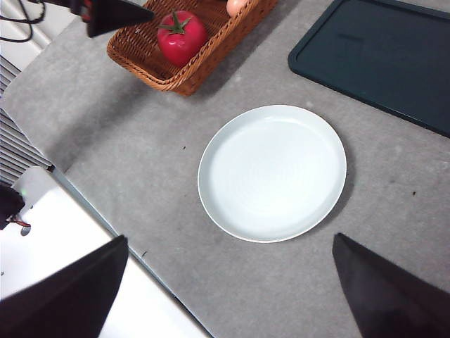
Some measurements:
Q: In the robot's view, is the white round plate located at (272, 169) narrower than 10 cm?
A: No.
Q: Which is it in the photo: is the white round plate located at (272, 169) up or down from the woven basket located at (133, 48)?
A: Down.
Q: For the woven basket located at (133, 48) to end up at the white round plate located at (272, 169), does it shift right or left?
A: Right.
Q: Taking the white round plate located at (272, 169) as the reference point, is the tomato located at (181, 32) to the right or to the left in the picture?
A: Left.
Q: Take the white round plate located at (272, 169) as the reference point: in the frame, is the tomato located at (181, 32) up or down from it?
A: Up.
